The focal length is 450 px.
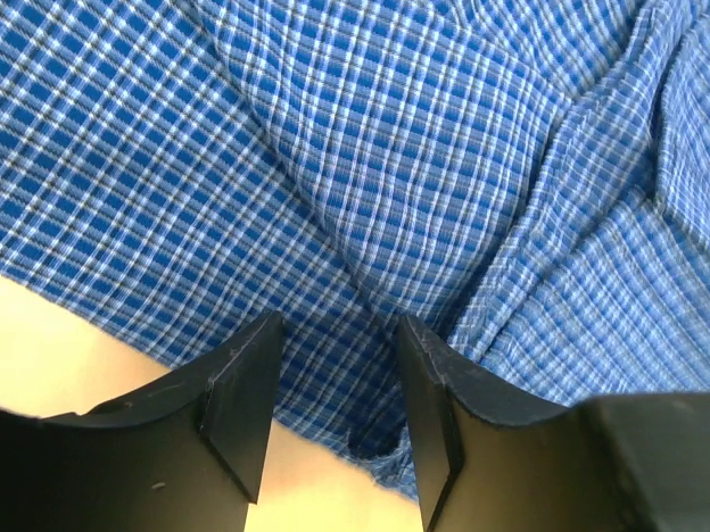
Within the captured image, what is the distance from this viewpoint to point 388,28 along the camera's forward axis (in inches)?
5.53

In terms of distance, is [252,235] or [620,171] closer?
[252,235]

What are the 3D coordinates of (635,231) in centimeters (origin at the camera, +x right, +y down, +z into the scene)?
(11.8, -1.5, 18.4)

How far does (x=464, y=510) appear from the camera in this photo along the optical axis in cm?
6.4

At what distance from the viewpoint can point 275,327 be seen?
0.137 meters

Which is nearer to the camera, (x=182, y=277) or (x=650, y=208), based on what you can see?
(x=182, y=277)

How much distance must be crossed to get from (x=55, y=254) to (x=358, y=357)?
0.099 meters

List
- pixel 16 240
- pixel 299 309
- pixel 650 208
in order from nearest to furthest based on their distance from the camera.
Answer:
1. pixel 16 240
2. pixel 299 309
3. pixel 650 208

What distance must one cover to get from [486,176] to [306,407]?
0.341 ft

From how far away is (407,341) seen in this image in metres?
0.121

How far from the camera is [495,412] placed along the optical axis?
0.222 feet

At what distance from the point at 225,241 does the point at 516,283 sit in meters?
0.108

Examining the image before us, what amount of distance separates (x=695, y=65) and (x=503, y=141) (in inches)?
4.15

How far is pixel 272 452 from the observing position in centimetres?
15.8

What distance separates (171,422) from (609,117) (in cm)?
18.7

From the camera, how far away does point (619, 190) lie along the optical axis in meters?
0.181

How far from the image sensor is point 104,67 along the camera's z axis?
0.395 feet

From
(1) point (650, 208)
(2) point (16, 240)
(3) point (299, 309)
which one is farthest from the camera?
(1) point (650, 208)

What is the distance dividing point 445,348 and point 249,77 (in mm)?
92

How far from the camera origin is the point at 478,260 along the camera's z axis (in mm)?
161

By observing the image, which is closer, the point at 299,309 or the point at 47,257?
the point at 47,257

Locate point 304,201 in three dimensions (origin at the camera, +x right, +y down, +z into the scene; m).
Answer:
(-0.016, -0.021, 0.144)

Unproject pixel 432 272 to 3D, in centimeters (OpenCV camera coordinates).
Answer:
(2.8, 0.2, 15.6)
